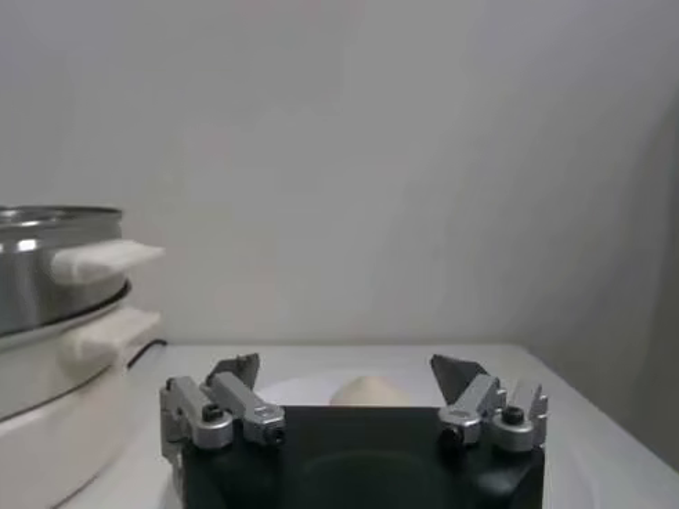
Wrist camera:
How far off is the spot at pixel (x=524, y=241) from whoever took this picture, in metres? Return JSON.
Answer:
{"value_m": 0.671}
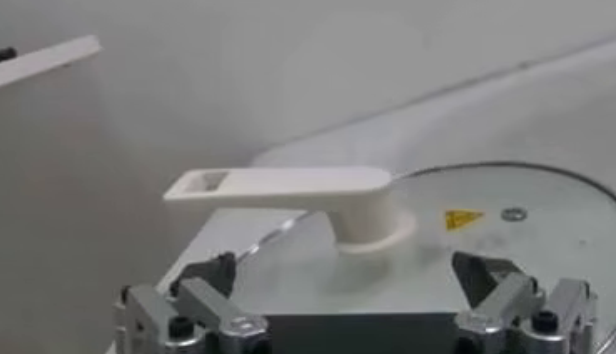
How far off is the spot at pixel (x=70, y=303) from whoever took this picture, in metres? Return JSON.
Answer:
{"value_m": 0.966}
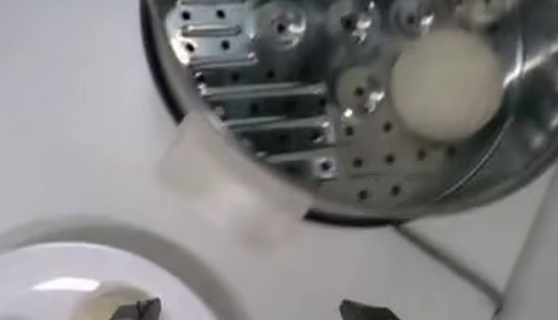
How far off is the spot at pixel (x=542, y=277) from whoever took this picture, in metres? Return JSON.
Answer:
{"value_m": 0.483}
